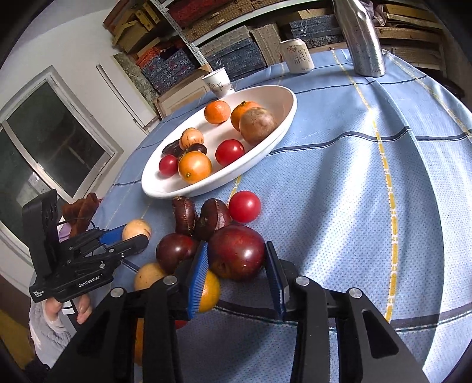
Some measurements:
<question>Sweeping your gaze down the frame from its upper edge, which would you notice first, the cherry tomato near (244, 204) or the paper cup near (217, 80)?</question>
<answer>The paper cup.</answer>
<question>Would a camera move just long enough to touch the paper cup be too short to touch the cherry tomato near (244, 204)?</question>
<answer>No.</answer>
